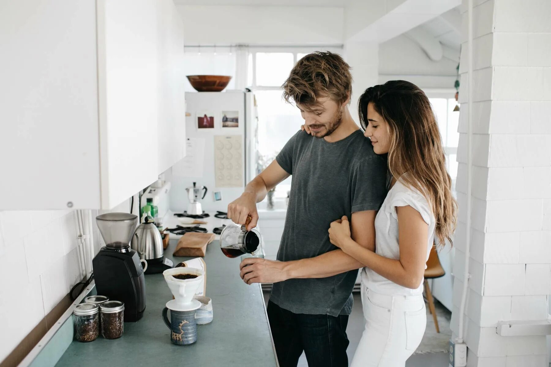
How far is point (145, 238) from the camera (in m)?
2.262
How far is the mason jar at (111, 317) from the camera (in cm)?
153.7
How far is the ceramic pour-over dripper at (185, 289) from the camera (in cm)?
147.9
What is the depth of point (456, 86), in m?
3.577
